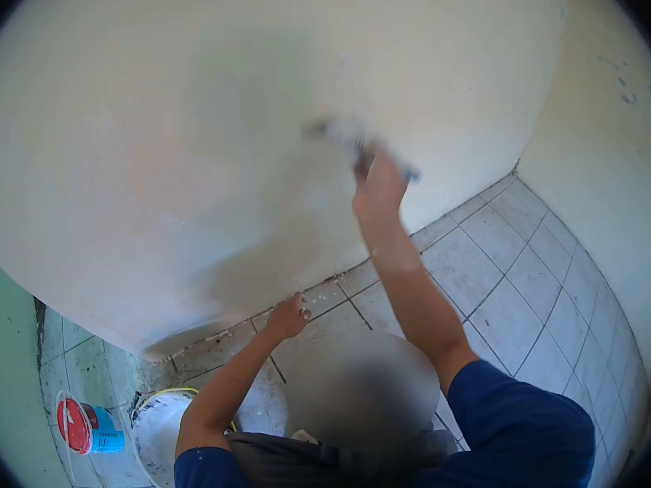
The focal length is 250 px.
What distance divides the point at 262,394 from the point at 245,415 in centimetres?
8.5

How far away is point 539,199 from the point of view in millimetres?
1197

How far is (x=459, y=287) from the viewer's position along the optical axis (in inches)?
32.28

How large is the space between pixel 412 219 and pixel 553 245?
963mm

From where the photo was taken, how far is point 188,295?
1.677 feet

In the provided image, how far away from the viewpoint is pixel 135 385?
542 mm

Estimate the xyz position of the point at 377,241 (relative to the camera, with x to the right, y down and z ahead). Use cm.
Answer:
(6.2, -0.2, 29.5)

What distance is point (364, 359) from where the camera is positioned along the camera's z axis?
0.533 m

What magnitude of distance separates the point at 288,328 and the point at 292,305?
0.247 feet

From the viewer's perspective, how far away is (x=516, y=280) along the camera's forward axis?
0.840 meters

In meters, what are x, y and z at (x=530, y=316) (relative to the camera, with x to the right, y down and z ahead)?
(0.837, 0.295, 0.731)

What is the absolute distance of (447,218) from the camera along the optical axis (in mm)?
1037

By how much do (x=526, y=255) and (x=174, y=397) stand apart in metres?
1.445

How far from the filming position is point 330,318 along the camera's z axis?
0.772m

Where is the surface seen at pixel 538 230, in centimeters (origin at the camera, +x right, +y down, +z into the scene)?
(120.9, -7.5, 102.7)

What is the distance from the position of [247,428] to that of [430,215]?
98.9cm

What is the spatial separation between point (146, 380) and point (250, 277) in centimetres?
53.7

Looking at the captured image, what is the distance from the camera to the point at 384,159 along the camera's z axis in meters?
0.292
